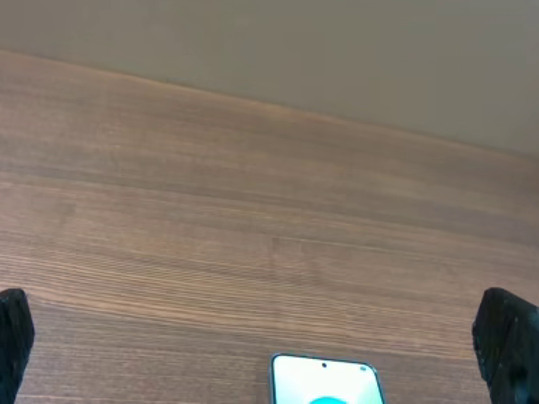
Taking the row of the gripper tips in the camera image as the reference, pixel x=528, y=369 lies below it.
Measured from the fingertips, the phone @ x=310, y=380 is 206 millimeters away.
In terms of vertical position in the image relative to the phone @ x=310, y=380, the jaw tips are further up.
